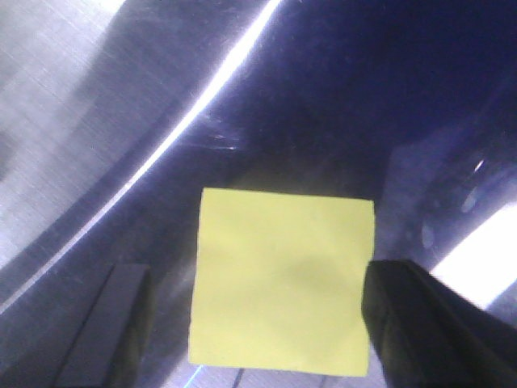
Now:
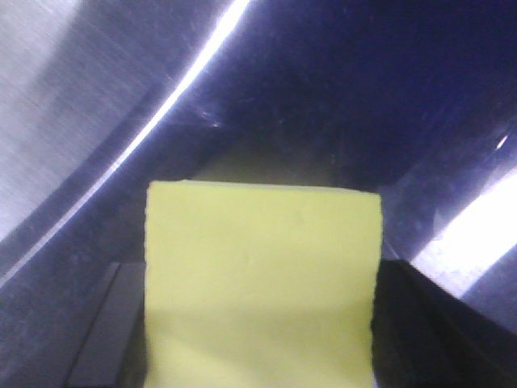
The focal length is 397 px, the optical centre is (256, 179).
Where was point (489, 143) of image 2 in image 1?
[467, 167]
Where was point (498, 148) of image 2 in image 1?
[474, 171]
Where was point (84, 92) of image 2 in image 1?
[116, 105]
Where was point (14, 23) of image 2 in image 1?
[60, 44]
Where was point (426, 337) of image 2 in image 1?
on the gripper
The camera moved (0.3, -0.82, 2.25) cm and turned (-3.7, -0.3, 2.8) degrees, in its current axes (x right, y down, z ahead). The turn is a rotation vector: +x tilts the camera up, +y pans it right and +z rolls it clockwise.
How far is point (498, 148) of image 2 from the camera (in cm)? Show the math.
Same point in image 1: (474, 171)
Lens distortion: small
With the camera's turn undone = (474, 171) rotated by (3.7, 0.3, -2.8) degrees = (476, 134)
Disparity in x = 476 − 498 = -22 px
Pixels from centre = 476 − 256 = 220 px
Depth = (focal length × move right − pixels from centre × move ahead) ÷ disparity = (397 × 0.3 − 220 × 2.25) ÷ (-22) = (119.1 − 495) ÷ (-22) = -375.9 ÷ (-22) = 17.1 cm
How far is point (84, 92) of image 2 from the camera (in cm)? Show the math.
Same point in image 1: (116, 105)
Lens distortion: small
With the camera's turn undone = (116, 105) rotated by (3.7, 0.3, -2.8) degrees = (112, 85)
Disparity in x = 112 − 84 = 28 px
Pixels from centre = 112 − 256 = -144 px
Depth = (focal length × move right − pixels from centre × move ahead) ÷ disparity = (397 × 0.3 − (-144) × 2.25) ÷ 28 = (119.1 − (-324)) ÷ 28 = 443.1 ÷ 28 = 15.8 cm
